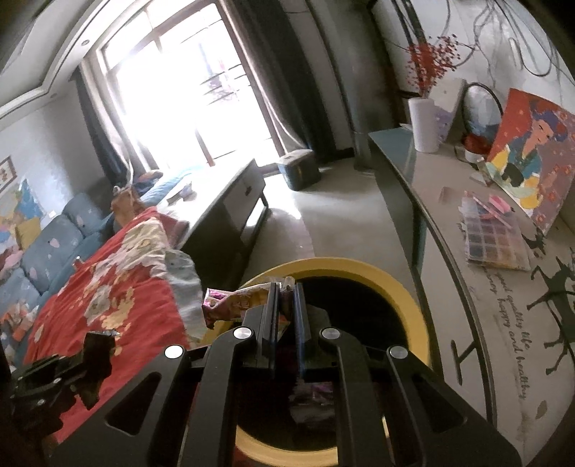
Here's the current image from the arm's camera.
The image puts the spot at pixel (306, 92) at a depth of 1.50 meters.
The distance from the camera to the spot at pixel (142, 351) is 0.19 meters.
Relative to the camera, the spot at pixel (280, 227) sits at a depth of 1.39 meters.
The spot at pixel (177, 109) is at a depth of 1.97 meters.
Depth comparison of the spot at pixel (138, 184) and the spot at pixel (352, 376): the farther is the spot at pixel (138, 184).
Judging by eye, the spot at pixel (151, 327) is 0.22 meters from the camera.
